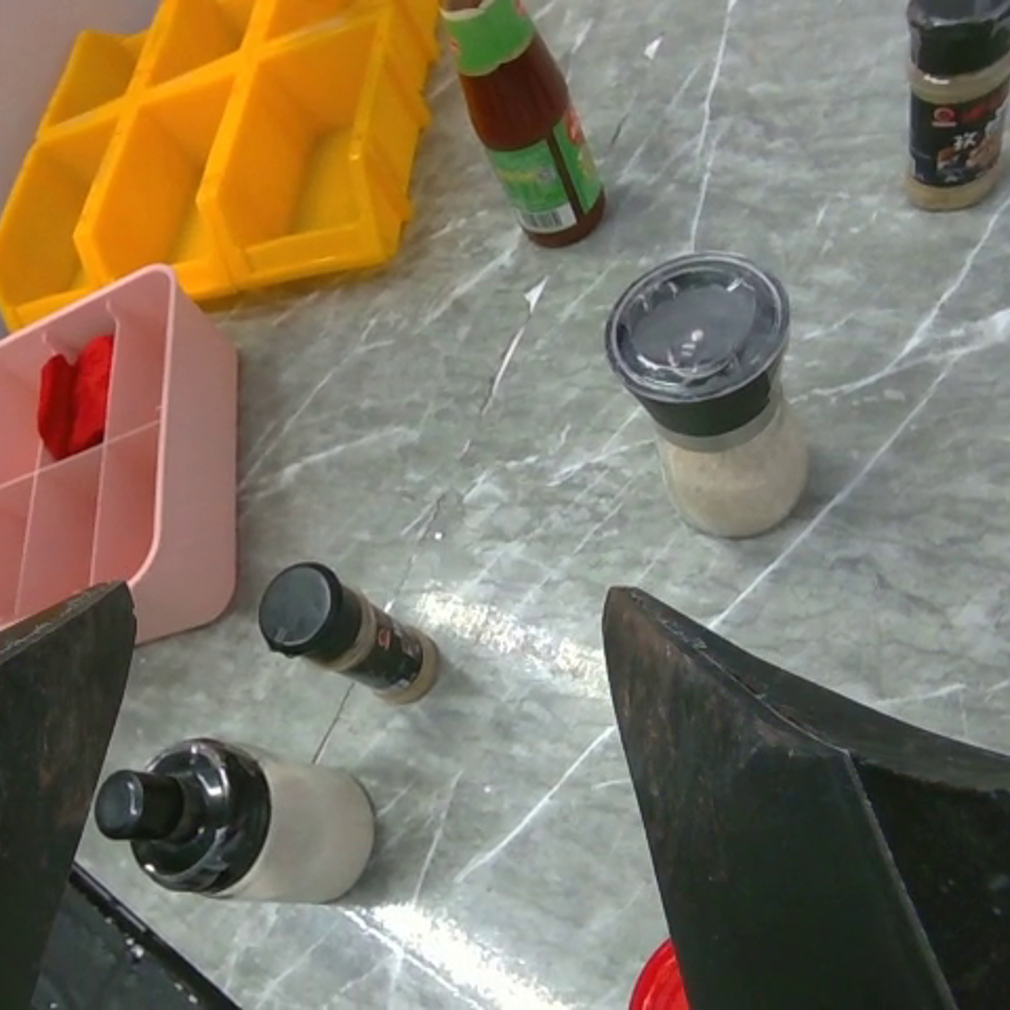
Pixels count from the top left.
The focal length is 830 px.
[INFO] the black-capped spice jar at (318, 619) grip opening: 34 mm
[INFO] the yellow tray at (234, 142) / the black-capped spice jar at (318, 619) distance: 388 mm
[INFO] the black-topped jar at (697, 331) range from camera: 287 mm
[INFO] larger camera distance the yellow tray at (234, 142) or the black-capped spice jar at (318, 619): the yellow tray
